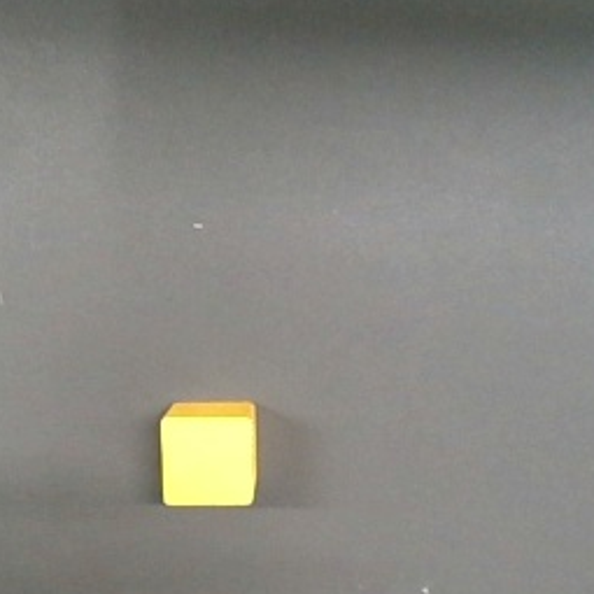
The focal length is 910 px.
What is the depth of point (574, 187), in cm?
49.7
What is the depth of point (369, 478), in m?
0.539
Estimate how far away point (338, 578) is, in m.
0.553
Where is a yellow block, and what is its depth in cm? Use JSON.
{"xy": [206, 434], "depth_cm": 49.0}
